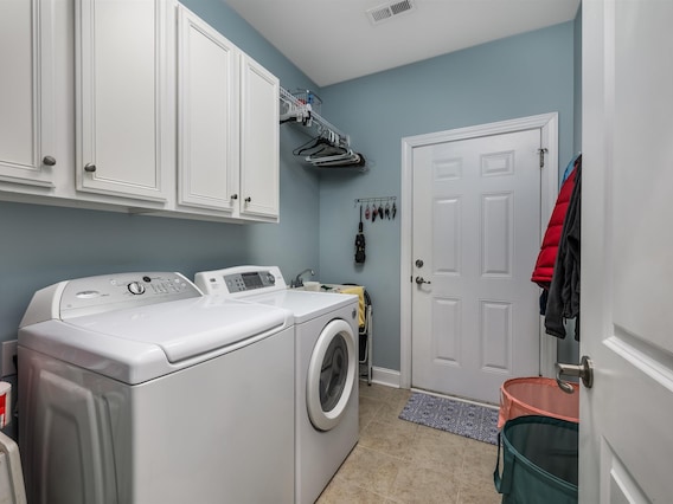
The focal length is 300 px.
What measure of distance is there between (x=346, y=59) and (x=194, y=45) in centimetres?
154

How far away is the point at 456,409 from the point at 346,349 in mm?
1207

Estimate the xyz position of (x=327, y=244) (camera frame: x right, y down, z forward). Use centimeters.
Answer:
(-8, -8, 301)

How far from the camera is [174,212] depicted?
1416mm

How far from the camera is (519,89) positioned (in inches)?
89.7

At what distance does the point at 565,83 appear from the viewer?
84.2 inches

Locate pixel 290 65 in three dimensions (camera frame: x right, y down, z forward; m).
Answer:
(-0.39, -1.60, 2.62)

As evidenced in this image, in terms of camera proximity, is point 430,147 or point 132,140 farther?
point 430,147

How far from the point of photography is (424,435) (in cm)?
200

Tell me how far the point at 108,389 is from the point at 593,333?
3.82 feet

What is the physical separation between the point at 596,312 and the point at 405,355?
2.14 m

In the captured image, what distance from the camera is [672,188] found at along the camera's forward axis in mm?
414

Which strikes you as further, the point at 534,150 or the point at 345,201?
the point at 345,201

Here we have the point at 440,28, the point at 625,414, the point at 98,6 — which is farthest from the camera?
the point at 440,28

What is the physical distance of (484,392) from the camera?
2.40 meters

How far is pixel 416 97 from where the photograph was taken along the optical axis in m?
2.62

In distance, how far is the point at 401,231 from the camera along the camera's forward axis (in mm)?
2671

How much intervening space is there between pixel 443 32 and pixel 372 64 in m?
0.62

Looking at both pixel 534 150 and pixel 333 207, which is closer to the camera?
pixel 534 150

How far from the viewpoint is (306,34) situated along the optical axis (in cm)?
229

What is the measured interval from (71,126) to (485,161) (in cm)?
249

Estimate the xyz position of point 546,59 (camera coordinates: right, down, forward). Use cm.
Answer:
(152, -139, 219)

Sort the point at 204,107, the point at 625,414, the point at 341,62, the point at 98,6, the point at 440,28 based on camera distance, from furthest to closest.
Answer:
the point at 341,62 > the point at 440,28 > the point at 204,107 > the point at 98,6 > the point at 625,414
